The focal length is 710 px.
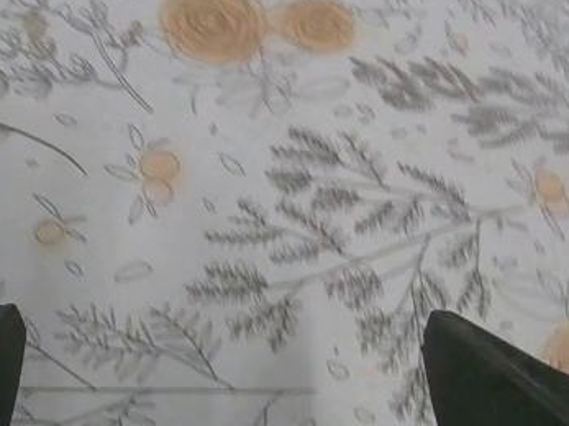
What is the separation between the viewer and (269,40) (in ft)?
0.874

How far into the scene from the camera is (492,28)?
29.0cm

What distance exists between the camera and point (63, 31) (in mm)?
251

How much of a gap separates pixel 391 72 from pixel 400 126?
24mm

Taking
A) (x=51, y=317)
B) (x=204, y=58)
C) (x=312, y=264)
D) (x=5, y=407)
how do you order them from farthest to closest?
1. (x=204, y=58)
2. (x=312, y=264)
3. (x=51, y=317)
4. (x=5, y=407)

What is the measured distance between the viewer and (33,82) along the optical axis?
9.41 inches

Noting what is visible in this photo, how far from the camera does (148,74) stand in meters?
0.249

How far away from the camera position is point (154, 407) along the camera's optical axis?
19.7 cm

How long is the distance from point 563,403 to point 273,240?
140mm

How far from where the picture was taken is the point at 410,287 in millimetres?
230

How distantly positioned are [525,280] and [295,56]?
11.4cm

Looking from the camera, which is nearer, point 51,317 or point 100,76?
point 51,317

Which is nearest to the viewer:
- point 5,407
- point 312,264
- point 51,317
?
point 5,407

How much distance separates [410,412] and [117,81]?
0.482 ft

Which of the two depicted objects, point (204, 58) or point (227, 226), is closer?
point (227, 226)

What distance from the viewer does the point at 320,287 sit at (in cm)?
22.4

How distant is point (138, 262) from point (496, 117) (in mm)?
144

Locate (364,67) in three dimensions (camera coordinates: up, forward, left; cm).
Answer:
(5.4, 26.8, -2.9)

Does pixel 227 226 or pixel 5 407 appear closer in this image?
pixel 5 407

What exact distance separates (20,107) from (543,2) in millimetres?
214

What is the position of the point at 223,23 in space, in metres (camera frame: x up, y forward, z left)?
(0.071, 0.266, 0.023)

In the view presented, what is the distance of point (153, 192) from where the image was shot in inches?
8.98

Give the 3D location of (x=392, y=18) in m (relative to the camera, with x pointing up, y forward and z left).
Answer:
(0.076, 0.282, -0.042)
